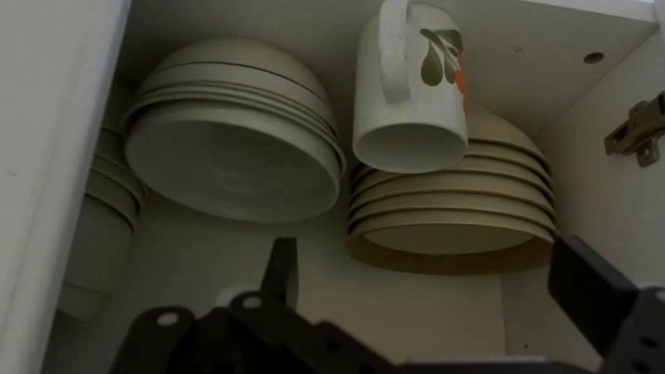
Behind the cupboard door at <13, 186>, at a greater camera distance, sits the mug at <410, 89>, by 99 millimeters.
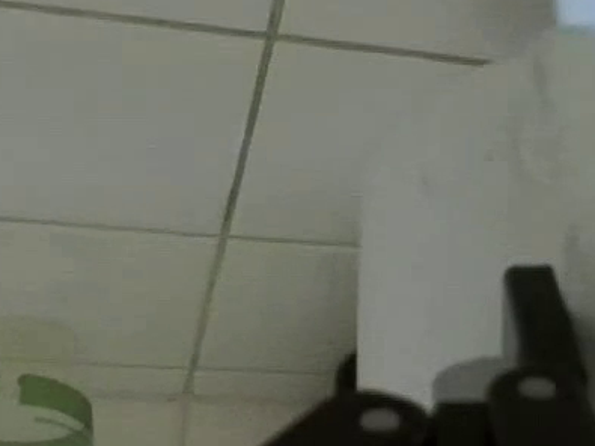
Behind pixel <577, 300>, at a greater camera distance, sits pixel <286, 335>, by 337 millimeters.
